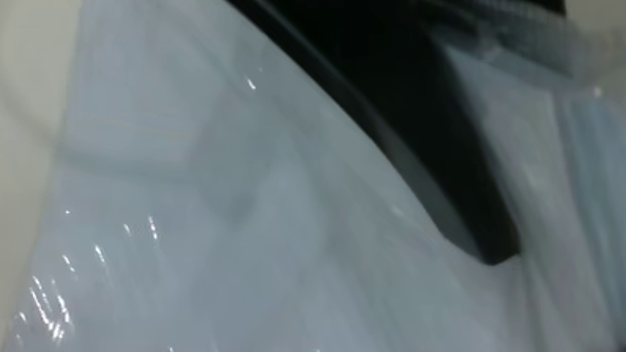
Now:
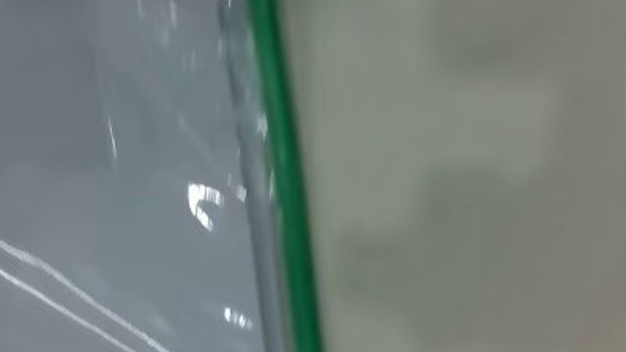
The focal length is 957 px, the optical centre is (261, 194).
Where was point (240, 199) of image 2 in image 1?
out of view
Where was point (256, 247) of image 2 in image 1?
out of view
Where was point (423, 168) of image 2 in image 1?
out of view
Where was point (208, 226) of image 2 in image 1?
out of view
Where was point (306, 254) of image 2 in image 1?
out of view
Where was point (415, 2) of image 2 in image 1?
out of view
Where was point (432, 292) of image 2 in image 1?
out of view
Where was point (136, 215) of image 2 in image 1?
out of view
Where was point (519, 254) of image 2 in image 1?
out of view
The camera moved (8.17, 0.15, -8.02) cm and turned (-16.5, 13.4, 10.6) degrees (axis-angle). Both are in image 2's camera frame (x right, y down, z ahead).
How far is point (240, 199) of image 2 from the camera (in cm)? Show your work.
Same point in image 1: out of view, so can't triangulate
Depth ≈ 33.0 cm
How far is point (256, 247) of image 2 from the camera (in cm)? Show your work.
Same point in image 1: out of view, so can't triangulate
Depth ≈ 33.3 cm
